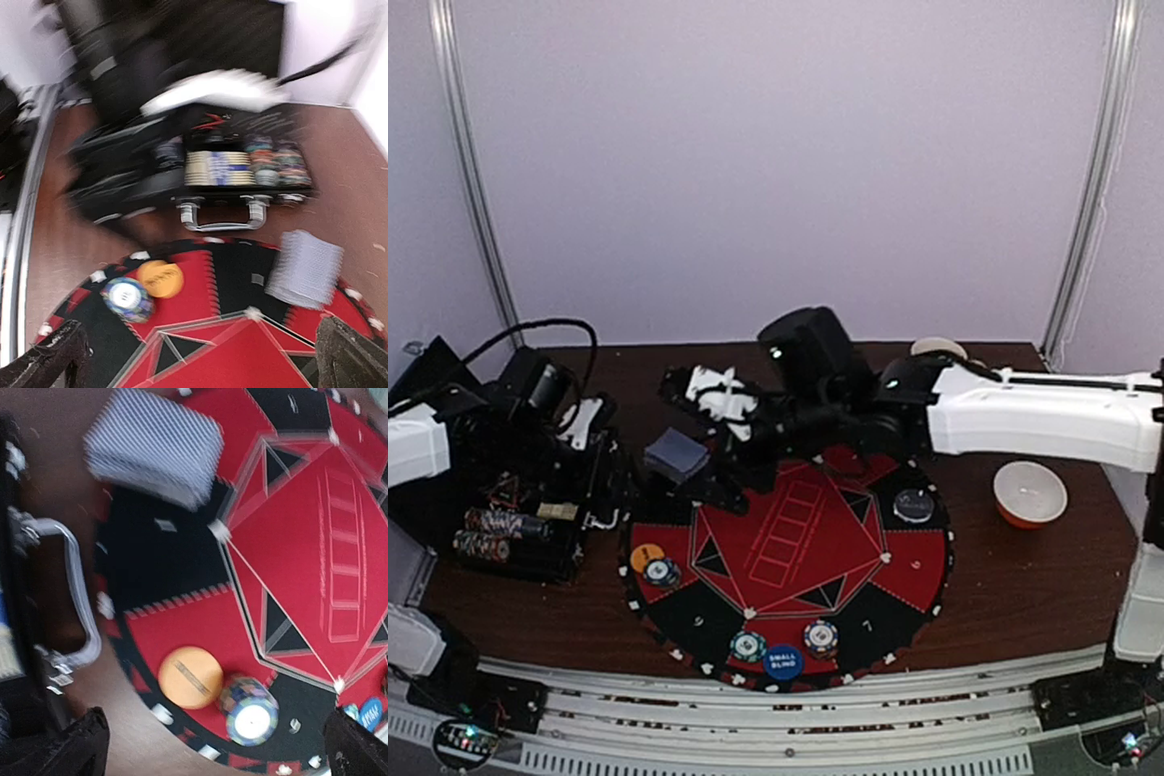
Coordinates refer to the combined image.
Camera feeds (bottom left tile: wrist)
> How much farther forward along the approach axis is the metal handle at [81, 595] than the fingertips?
Approx. 95 mm.
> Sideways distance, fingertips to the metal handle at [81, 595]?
Left: 96 mm.
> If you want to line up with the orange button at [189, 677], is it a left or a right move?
Left.
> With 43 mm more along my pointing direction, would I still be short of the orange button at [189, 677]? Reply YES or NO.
YES.
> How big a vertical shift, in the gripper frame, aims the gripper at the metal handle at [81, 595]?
Up: 8 mm.
